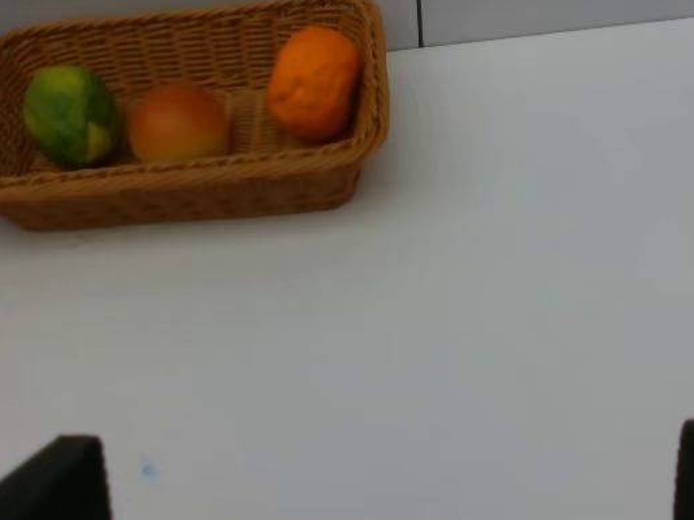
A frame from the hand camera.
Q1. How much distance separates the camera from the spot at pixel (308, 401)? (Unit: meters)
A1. Looks like 0.446m.

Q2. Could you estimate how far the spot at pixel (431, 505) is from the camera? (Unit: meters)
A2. About 0.395m.

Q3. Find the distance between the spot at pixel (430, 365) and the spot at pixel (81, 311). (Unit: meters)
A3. Looks like 0.221m.

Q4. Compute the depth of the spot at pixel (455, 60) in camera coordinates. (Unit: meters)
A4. 0.659m from the camera.

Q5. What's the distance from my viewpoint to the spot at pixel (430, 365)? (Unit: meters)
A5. Close to 0.453m.

